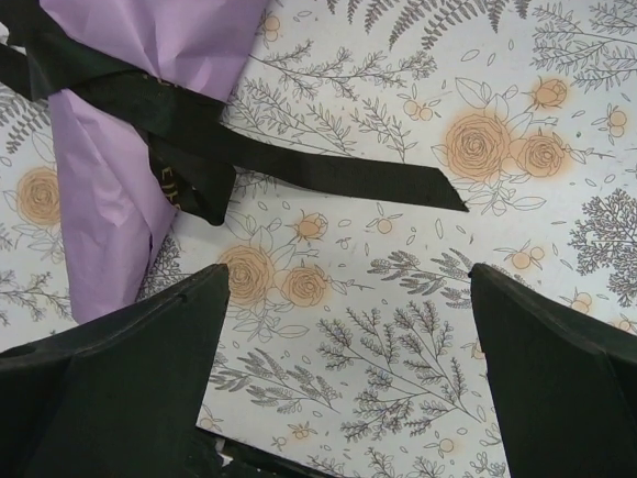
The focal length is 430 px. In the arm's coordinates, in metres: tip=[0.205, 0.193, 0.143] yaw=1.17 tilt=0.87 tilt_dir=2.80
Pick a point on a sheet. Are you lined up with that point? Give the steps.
Sheet: pixel (518, 71)
Going straight down, the gripper lands at: (364, 248)
Error right in the image ≈ 0.097 m
Error up in the image ≈ 0.111 m
Image right, in the arm's axes = (cos(yaw), sin(yaw)) = (cos(1.17), sin(1.17)) = (0.390, 0.921)
Image up, in the arm's axes = (-sin(yaw), cos(yaw)) = (-0.921, 0.390)
Move = error right × image right + error up × image up = 0.097 × (0.390, 0.921) + 0.111 × (-0.921, 0.390) = (-0.064, 0.133) m
Goal = tip + move = (0.205, 0.193) + (-0.064, 0.133) = (0.141, 0.326) m
Length of the move = √((-0.064)² + 0.133²) = 0.148 m
Lined up (within 0.02 m)? 0.148 ≥ 0.02, so no
